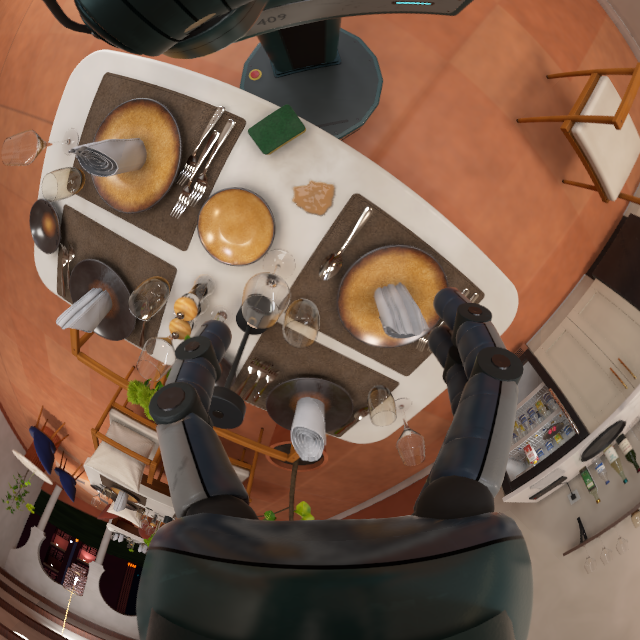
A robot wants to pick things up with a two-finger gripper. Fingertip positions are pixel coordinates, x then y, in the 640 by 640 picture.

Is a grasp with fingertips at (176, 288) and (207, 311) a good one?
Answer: No

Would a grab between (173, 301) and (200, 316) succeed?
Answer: Yes

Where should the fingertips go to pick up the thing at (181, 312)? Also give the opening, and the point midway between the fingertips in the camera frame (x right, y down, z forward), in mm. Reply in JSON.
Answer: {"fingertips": [[173, 296], [200, 319]], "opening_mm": 73, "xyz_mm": [-272, -25, 532]}

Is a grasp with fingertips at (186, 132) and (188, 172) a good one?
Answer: No

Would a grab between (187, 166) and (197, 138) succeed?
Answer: No

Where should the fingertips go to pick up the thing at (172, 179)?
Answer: [[81, 181], [92, 138]]

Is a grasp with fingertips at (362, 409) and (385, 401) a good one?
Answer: No

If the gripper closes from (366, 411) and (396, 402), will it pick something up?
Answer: Yes

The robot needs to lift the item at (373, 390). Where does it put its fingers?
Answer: [[366, 407], [396, 401]]

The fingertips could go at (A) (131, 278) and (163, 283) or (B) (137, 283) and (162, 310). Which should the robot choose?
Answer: B

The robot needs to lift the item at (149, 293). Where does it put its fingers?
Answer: [[139, 281], [164, 307]]

